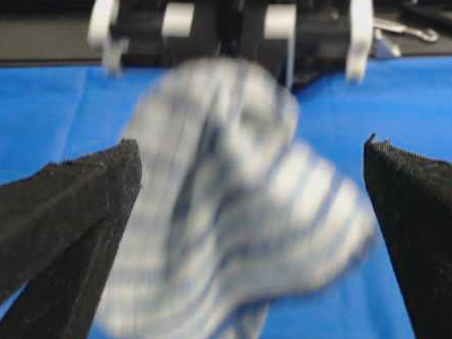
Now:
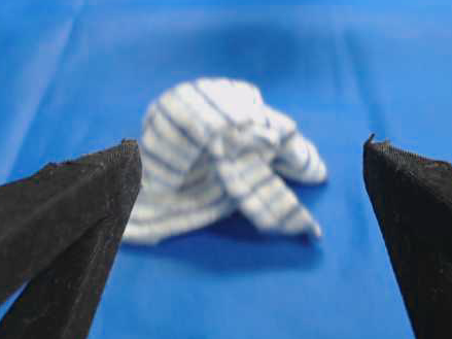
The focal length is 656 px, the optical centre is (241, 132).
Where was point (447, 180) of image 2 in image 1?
on the gripper
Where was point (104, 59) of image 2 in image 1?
hidden
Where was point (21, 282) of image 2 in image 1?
on the gripper
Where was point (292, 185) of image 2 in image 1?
out of view
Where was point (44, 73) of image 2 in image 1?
hidden
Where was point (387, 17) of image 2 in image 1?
hidden
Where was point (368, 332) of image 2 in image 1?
out of view
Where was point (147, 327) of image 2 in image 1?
out of view
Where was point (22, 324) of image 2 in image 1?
on the gripper
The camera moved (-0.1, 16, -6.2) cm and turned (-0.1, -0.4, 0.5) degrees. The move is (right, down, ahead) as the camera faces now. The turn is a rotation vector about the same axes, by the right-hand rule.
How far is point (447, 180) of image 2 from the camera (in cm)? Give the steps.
Match in image 1: it moves with the camera, so can't triangulate
Estimated depth ≈ 12.6 cm
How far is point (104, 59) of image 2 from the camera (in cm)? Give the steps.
Match in image 1: hidden, so can't triangulate
Estimated depth ≈ 61.0 cm
